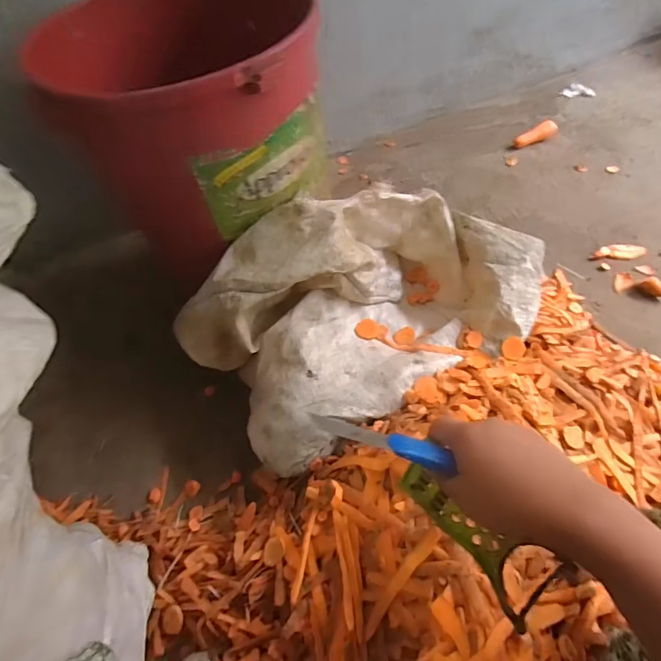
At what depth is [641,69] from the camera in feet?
4.84

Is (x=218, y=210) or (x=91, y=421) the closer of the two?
(x=218, y=210)

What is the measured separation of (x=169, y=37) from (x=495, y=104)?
1036mm

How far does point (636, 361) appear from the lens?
2.593 feet

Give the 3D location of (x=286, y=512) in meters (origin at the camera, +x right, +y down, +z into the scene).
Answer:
(-0.064, 0.270, 0.696)

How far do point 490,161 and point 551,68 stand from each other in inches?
19.73

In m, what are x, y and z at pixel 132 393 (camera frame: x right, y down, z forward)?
(-0.409, 0.129, 0.978)

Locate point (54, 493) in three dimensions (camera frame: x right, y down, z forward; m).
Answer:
(-0.455, 0.270, 0.789)

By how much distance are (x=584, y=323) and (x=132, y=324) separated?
97.1 cm

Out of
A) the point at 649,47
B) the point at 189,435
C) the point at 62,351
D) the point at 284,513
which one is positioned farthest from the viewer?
the point at 649,47

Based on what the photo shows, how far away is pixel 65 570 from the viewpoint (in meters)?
0.52

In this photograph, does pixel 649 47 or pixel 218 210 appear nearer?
pixel 218 210

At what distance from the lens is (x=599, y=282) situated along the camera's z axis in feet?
3.19

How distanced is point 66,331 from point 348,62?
948mm

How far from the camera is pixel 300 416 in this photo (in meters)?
0.69

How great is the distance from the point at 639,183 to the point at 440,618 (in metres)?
1.17

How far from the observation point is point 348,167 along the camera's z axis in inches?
50.75

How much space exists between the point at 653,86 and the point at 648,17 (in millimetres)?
262

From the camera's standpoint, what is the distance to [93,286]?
1.06 metres

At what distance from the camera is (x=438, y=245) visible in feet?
2.85

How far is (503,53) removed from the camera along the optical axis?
135.8cm

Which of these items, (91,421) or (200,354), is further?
(91,421)

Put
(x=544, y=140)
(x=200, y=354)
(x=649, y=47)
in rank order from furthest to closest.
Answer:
(x=649, y=47)
(x=544, y=140)
(x=200, y=354)
